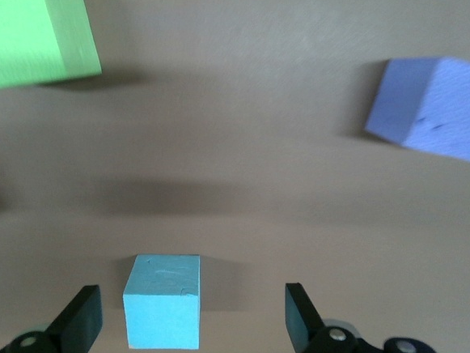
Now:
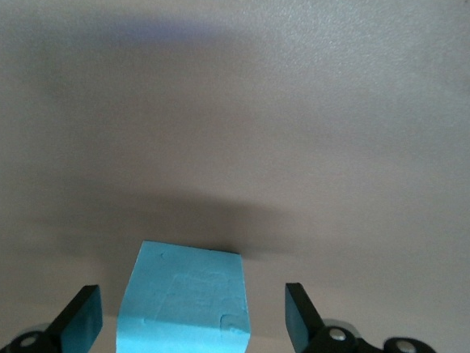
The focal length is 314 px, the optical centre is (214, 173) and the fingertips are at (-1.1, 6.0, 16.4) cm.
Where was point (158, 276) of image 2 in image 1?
[146, 273]
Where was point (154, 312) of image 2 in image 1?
[144, 291]
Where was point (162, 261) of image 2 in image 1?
[149, 264]
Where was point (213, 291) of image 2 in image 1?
[179, 277]
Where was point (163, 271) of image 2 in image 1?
[149, 269]
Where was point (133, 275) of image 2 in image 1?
[132, 273]
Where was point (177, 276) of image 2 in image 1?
[158, 271]
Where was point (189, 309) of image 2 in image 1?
[163, 287]
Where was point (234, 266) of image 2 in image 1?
[193, 262]
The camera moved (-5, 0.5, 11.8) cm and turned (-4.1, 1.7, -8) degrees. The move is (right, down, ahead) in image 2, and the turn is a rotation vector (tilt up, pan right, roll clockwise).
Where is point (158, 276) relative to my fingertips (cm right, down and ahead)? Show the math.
Same point in image 1: (146, 273)
Lens distortion: small
Without the rotation = (146, 273) rotated by (4.1, -1.7, 8) degrees = (126, 239)
Shift in y = 239 - 276 = -37 px
Pixels from centre = 239 - 173 = 66 px
Depth = (focal length * move down - pixels from centre * move ahead) / shift = (314 * 0.5 - 66 * 11.8) / (-37) = (157 - 778.8) / (-37) = -621.8 / (-37) = 16.8 cm
Right of the camera = (x - centre x) * depth / focal length = (158 - 214) * 16.8 / 314 = -3.0 cm
Down from the camera = (y - centre y) * depth / focal length = (276 - 173) * 16.8 / 314 = 5.5 cm
Offset = (right, down, depth) - fingertips = (-3.0, 5.5, 16.8) - (-1.1, 6.0, 16.4) = (-1.9, -0.5, 0.4) cm
Would the fingertips close on that exact spot? yes
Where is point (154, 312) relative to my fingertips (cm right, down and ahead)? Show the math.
Same point in image 1: (144, 291)
Lens distortion: small
Without the rotation = (144, 291) rotated by (4.1, -1.7, 8) degrees = (122, 256)
Shift in y = 256 - 312 = -56 px
Pixels from centre = 256 - 173 = 83 px
Depth = (focal length * move down - pixels from centre * move ahead) / shift = (314 * 0.5 - 83 * 11.8) / (-56) = (157 - 979.4) / (-56) = -822.4 / (-56) = 14.7 cm
Right of the camera = (x - centre x) * depth / focal length = (154 - 214) * 14.7 / 314 = -2.8 cm
Down from the camera = (y - centre y) * depth / focal length = (312 - 173) * 14.7 / 314 = 6.5 cm
Offset = (right, down, depth) - fingertips = (-2.8, 6.5, 14.7) - (-1.1, 6.0, 16.4) = (-1.7, 0.5, -1.7) cm
Would the fingertips close on that exact spot? yes
